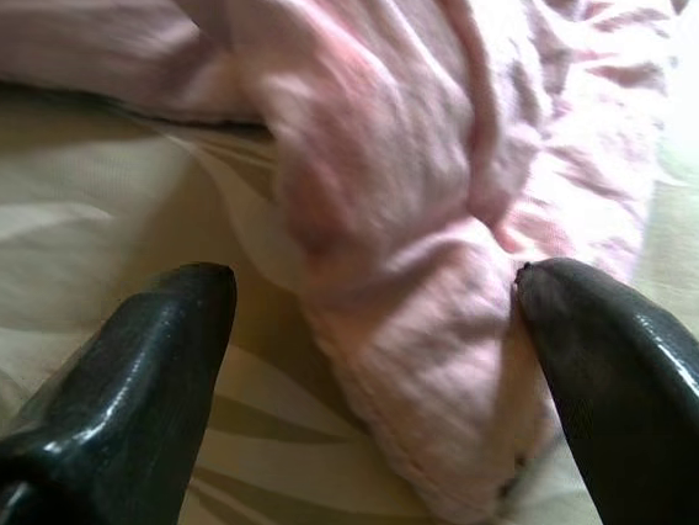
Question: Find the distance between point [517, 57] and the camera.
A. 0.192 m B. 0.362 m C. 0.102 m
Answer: C

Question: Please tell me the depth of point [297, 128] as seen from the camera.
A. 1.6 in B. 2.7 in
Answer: B

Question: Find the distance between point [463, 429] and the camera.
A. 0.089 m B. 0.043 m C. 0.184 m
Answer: A

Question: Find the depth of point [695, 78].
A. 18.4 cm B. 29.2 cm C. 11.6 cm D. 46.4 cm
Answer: A

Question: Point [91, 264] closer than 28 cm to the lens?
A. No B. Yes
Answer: B

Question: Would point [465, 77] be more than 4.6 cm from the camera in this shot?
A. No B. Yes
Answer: B

